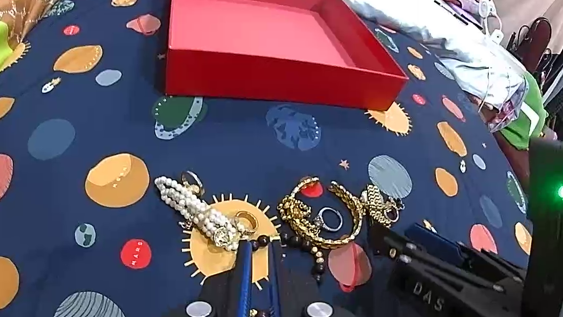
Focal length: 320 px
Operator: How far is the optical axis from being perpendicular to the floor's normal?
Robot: approximately 47 degrees
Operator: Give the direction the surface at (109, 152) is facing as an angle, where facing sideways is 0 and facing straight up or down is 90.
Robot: approximately 90 degrees
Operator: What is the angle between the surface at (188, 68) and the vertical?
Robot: approximately 2 degrees
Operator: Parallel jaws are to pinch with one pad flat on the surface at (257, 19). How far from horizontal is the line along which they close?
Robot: approximately 89 degrees
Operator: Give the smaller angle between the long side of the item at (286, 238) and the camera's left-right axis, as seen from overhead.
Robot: approximately 44 degrees
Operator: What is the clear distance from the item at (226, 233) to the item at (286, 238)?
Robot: approximately 0.023 m
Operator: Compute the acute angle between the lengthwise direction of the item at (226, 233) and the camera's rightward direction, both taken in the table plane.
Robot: approximately 20 degrees
